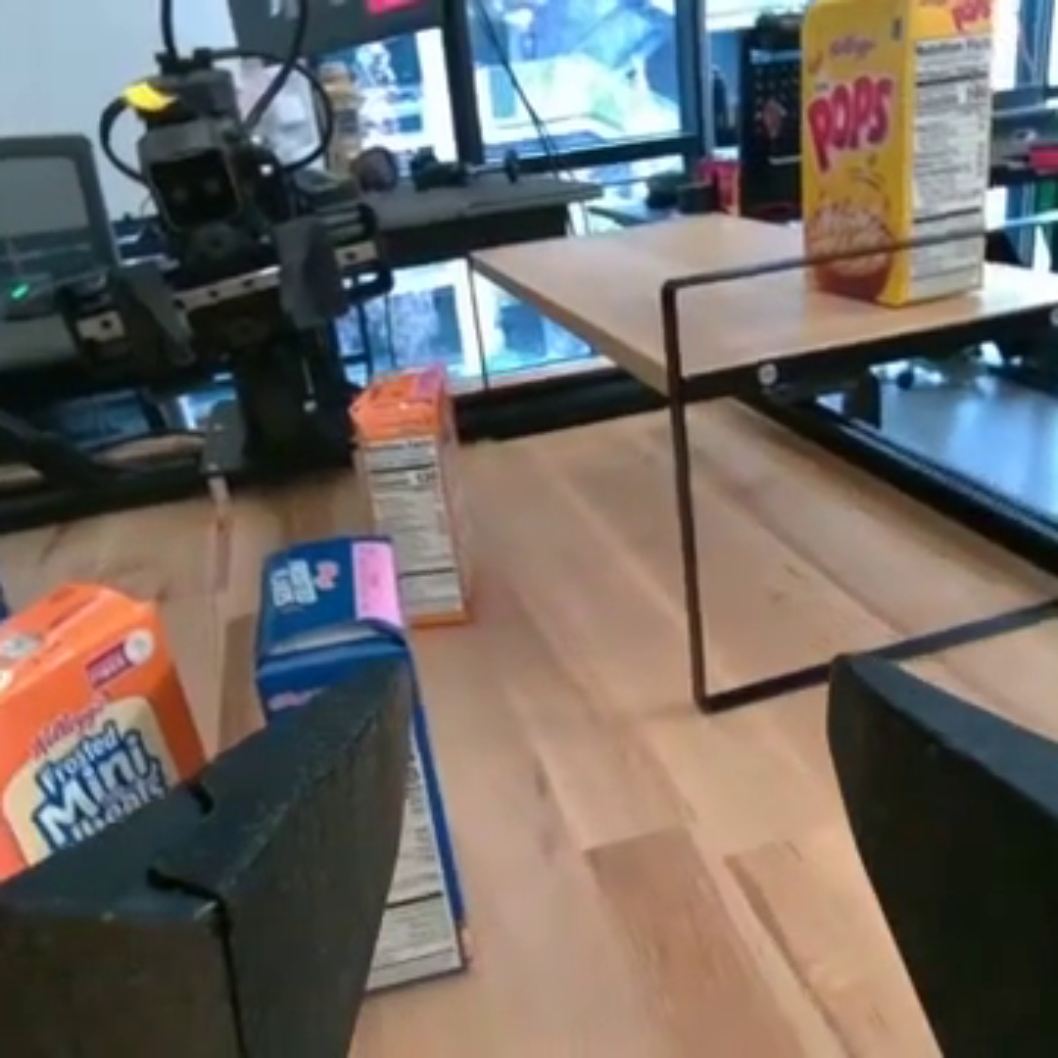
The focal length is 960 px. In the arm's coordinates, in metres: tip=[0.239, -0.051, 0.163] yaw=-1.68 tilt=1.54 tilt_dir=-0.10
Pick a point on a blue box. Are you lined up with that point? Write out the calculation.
Blue box: at (339, 589)
Going straight down, the gripper lands: below the picture
Offset right in the picture ≈ -0.076 m
Offset up in the picture ≈ 0.150 m
Picture right, in the arm's axes = (cos(yaw), sin(yaw)) = (cos(-1.68), sin(-1.68)) = (-0.109, -0.994)
Picture up, in the arm's axes = (-sin(yaw), cos(yaw)) = (0.994, -0.109)
Move = offset right × picture right + offset up × picture up = -0.076 × (-0.109, -0.994) + 0.150 × (0.994, -0.109) = (0.157, 0.059) m
New position = tip + move = (0.239, -0.051) + (0.157, 0.059) = (0.396, 0.008) m
Distance to move = √(0.157² + 0.059²) = 0.168 m
Lined up (within 0.02 m)? 0.168 ≥ 0.02, so no
